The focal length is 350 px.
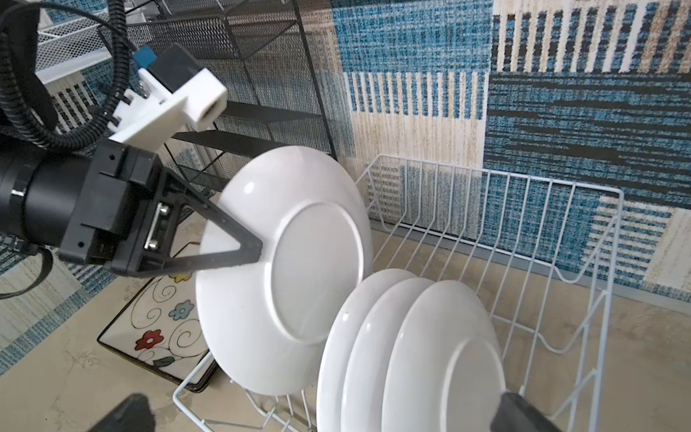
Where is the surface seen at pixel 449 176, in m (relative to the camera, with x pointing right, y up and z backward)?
(0.158, 0.057, -0.558)

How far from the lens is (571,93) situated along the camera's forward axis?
418mm

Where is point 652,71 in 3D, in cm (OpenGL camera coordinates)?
(30.3, 13.4, -37.1)

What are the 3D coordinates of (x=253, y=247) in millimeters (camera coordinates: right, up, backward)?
(-65, -21, -243)

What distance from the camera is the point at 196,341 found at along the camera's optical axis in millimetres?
486

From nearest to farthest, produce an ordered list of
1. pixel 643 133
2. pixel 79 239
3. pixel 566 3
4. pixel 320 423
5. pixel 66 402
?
pixel 79 239, pixel 320 423, pixel 566 3, pixel 643 133, pixel 66 402

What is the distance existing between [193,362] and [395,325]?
1.031ft

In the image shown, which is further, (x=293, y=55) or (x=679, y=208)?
(x=293, y=55)

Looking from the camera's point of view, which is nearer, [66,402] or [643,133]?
[643,133]

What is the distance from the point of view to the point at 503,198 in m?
0.531

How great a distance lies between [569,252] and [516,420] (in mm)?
520

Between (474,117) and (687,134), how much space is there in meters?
0.211

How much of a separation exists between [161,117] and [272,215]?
96 millimetres

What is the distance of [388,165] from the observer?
1.992 ft

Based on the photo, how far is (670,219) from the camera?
43.9cm

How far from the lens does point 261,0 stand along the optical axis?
491 mm

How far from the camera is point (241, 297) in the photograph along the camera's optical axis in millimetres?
251

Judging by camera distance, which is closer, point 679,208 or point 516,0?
point 516,0

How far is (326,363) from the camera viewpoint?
0.278 m

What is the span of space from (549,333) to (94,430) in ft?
1.616

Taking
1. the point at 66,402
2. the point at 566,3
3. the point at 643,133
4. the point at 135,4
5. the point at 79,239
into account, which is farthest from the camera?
the point at 135,4

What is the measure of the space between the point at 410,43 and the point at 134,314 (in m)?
0.555

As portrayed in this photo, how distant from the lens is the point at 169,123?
233mm
